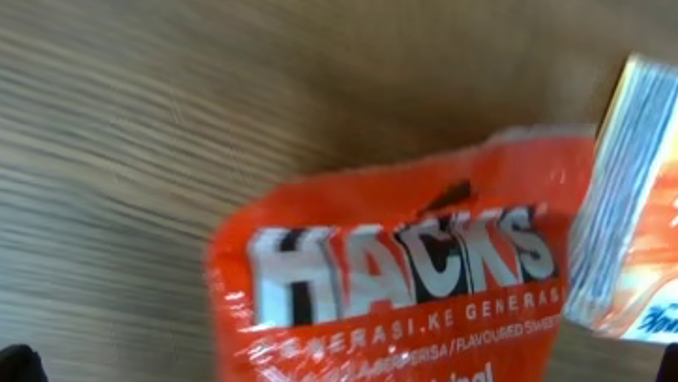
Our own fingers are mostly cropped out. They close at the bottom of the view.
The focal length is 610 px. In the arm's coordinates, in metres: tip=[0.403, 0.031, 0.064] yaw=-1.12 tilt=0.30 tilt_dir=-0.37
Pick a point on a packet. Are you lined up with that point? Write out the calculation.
Packet: at (364, 379)
Spot straight below the gripper: (319, 306)
Gap right in the image ≈ 0.009 m
Gap up in the image ≈ -0.016 m
Image right, in the arm's axes = (cos(yaw), sin(yaw)) = (cos(-1.12), sin(-1.12)) = (0.436, -0.900)
Image up, in the arm's axes = (-sin(yaw), cos(yaw)) = (0.900, 0.436)
Move = gap right × image right + gap up × image up = 0.009 × (0.436, -0.900) + (-0.016) × (0.900, 0.436) = (-0.010, -0.015) m
New position = tip + move = (0.403, 0.031) + (-0.010, -0.015) = (0.393, 0.016) m
Distance to move = √((-0.010)² + (-0.015)²) = 0.018 m
Lined up (within 0.02 m)? 0.018 < 0.02, so yes
